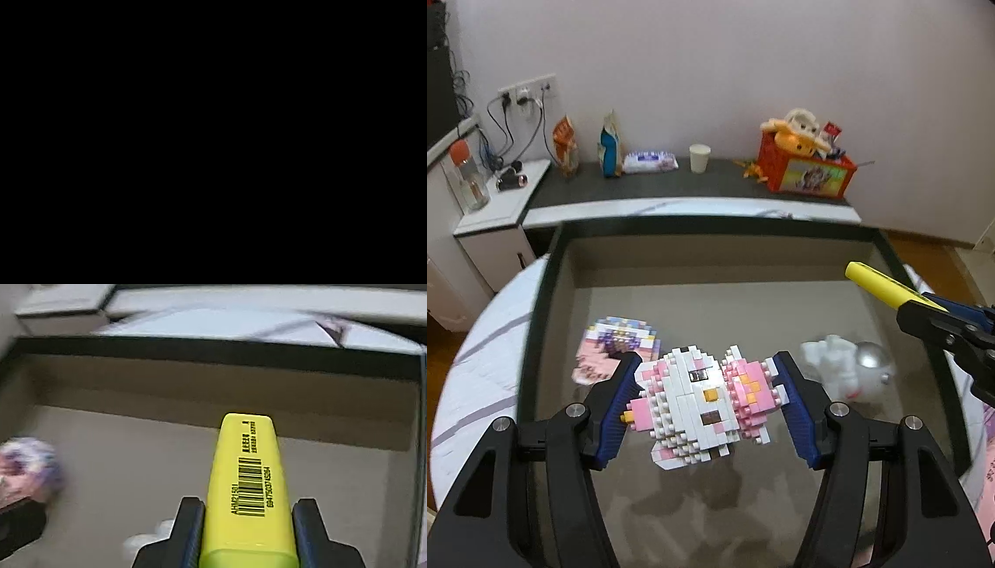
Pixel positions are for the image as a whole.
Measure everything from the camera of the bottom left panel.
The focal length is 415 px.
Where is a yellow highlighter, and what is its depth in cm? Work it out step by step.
Location: (251, 539)
Endpoints: (201, 544), (295, 546)
Span in pixels = √((295 - 201)² + (546 - 544)²) = 94 px
Physical span ≈ 2.4 cm
Depth = focal length × physical span / span in pixels = 415 × 2.4 / 94 = 10.6 cm
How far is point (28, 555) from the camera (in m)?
0.220
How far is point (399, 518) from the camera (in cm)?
18.8
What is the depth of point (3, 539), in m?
0.132
